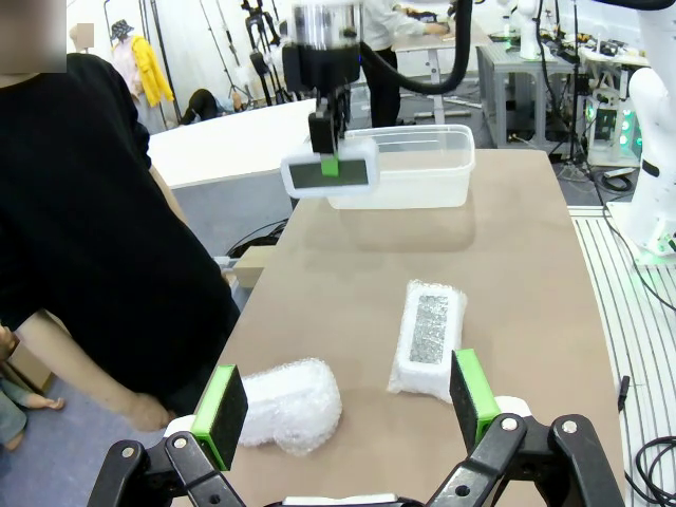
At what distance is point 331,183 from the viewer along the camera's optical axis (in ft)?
1.710

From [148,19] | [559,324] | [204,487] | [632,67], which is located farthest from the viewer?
[148,19]

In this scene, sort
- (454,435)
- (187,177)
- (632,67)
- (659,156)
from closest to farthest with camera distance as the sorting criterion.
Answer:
1. (454,435)
2. (659,156)
3. (187,177)
4. (632,67)

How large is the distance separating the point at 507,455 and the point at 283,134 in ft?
4.155

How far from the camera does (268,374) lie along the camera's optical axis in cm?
45.9

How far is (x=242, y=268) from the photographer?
181.3 cm

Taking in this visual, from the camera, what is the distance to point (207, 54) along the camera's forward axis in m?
3.880

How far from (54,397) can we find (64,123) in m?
2.086

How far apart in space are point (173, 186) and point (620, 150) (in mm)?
2676

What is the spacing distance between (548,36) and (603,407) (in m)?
2.717

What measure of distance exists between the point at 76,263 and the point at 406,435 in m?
0.523

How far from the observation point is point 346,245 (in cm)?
73.4

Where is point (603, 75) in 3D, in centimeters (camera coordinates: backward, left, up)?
(-203.1, -184.7, 129.9)

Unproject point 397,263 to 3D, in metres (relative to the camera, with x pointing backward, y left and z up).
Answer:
(-0.670, -0.099, -0.006)

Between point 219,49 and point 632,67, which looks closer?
point 632,67

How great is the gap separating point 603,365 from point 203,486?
542mm

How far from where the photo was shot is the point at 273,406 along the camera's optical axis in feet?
1.377

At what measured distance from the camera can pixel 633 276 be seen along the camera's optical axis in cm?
67.0

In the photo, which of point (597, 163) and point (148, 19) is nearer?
point (597, 163)

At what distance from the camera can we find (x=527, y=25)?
1.749m

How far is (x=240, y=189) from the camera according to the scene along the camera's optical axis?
298.4 centimetres

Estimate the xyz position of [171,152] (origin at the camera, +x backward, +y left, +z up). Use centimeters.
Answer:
(-140.1, 68.2, 43.1)

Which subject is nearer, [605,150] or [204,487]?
[204,487]
